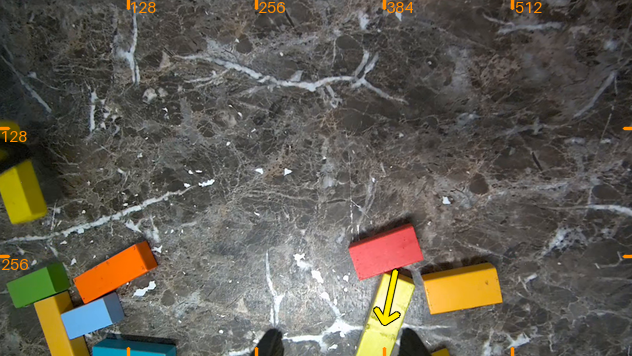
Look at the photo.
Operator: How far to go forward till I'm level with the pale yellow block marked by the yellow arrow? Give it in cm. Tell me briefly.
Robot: 10.0 centimeters from the fingertips.
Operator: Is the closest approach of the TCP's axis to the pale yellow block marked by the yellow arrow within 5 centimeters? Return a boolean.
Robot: false
